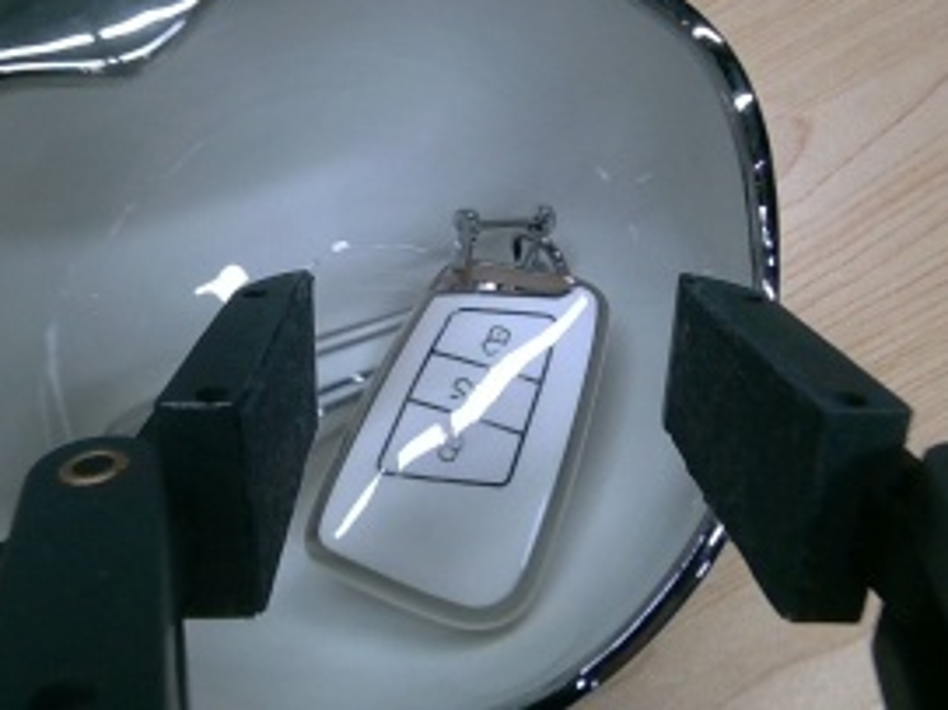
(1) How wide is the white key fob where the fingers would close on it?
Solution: About 1.5 inches
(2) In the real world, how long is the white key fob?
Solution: About 3.0 inches
